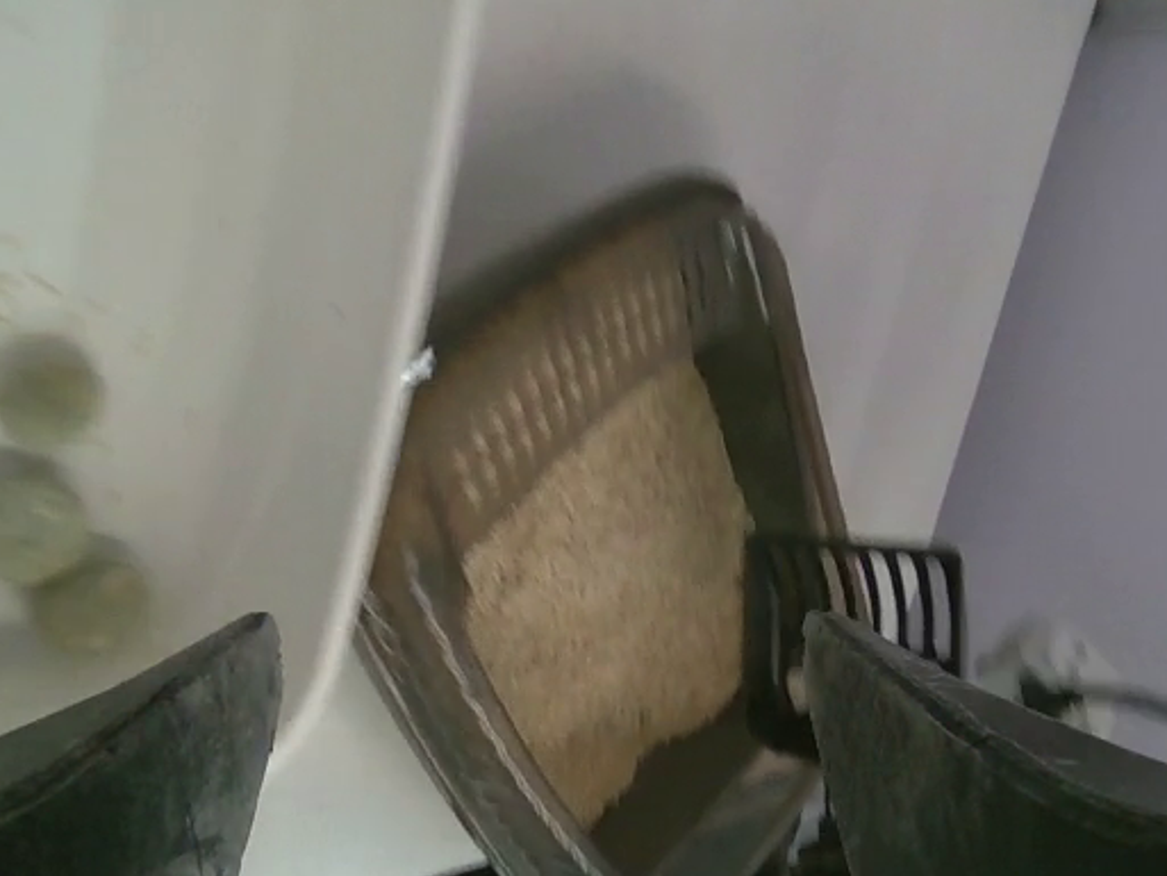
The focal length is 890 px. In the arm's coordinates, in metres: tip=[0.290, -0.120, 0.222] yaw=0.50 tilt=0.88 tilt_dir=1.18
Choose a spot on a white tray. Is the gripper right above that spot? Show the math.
White tray: pixel (185, 174)
Where the gripper would land: (116, 416)
Gap right in the image: about 0.034 m
Gap up in the image: about 0.075 m
Image right, in the arm's axes = (cos(yaw), sin(yaw)) = (cos(0.50), sin(0.50)) = (0.878, 0.479)
Image up, in the arm's axes = (-sin(yaw), cos(yaw)) = (-0.479, 0.878)
Move = gap right * image right + gap up * image up = 0.034 * (0.878, 0.479) + 0.075 * (-0.479, 0.878) = (-0.006, 0.082) m
Goal = tip + move = (0.290, -0.120) + (-0.006, 0.082) = (0.284, -0.038) m
Length of the move = sqrt((-0.006)^2 + 0.082^2) = 0.082 m
Lined up (within 0.02 m)? 0.082 >= 0.02, so no
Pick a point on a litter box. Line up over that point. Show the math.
Litter box: pixel (669, 271)
Where the gripper would land: (116, 416)
Gap right in the image: about 0.200 m
Gap up in the image: about 0.036 m
Image right, in the arm's axes = (cos(yaw), sin(yaw)) = (cos(0.50), sin(0.50)) = (0.878, 0.479)
Image up, in the arm's axes = (-sin(yaw), cos(yaw)) = (-0.479, 0.878)
Move = gap right * image right + gap up * image up = 0.200 * (0.878, 0.479) + 0.036 * (-0.479, 0.878) = (0.158, 0.127) m
Goal = tip + move = (0.290, -0.120) + (0.158, 0.127) = (0.448, 0.007) m
Length of the move = sqrt(0.158^2 + 0.127^2) = 0.203 m
Already lined up (within 0.02 m)? 0.203 >= 0.02, so no
